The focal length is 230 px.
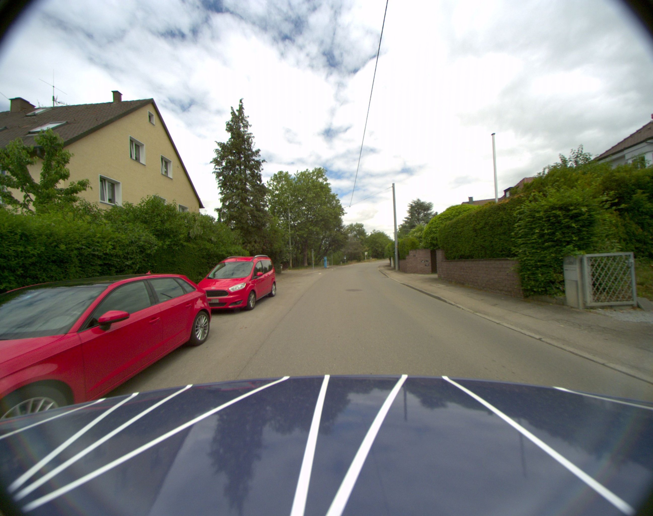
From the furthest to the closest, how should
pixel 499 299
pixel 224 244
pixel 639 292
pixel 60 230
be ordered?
1. pixel 224 244
2. pixel 499 299
3. pixel 639 292
4. pixel 60 230

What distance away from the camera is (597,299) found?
569 cm

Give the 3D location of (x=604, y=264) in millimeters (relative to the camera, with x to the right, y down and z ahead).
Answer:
(6616, 102, 5480)

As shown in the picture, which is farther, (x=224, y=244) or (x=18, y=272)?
(x=224, y=244)

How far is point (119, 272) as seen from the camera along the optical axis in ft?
21.3

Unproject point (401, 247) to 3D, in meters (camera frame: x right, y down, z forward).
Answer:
(6.98, -1.29, 21.81)

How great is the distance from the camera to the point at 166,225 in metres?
8.12

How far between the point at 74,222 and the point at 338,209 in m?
30.1

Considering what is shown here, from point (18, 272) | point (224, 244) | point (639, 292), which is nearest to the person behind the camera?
point (18, 272)

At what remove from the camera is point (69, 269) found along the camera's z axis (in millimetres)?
5219

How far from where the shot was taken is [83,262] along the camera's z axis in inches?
217

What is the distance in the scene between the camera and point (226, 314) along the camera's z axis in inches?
261

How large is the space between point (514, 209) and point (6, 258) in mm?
12326

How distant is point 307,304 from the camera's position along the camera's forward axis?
27.8ft

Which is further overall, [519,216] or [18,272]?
[519,216]

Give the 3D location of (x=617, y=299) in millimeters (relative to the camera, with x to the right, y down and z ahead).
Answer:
(7095, 959, 5611)

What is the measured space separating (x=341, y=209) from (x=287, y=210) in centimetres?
770

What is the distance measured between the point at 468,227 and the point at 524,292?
420 cm

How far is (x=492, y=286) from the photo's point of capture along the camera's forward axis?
8219 mm

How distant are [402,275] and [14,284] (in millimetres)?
19692

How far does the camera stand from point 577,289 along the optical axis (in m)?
5.38

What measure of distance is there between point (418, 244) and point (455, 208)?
4.11 metres

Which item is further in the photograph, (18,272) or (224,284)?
(224,284)
